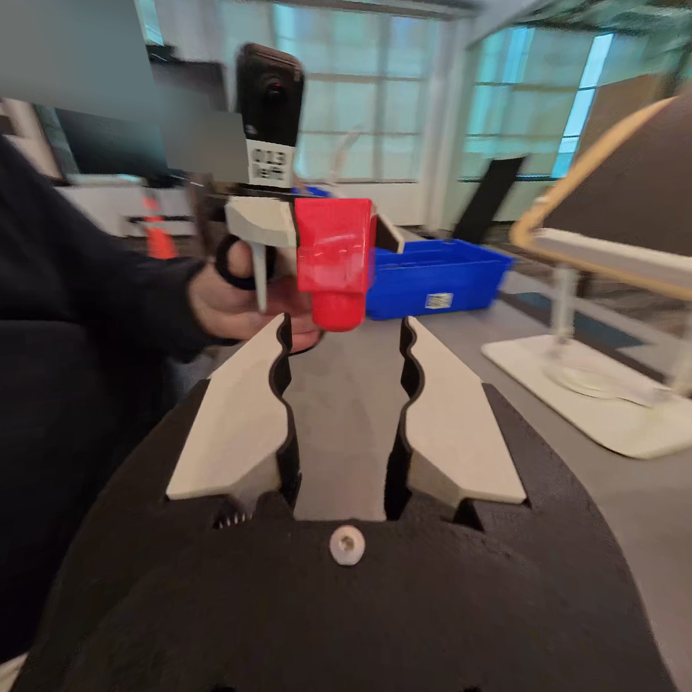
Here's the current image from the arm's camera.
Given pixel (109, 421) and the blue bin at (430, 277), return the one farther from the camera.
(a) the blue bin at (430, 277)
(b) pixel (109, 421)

a

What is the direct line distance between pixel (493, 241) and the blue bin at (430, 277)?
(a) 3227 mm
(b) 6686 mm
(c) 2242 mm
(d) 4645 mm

d

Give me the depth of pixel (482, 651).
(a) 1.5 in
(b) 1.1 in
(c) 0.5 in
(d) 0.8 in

a

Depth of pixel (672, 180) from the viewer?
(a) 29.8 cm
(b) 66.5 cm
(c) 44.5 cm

a

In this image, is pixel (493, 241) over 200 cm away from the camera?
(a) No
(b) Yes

b

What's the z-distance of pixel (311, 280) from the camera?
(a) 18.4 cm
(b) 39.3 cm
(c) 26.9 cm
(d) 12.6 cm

d

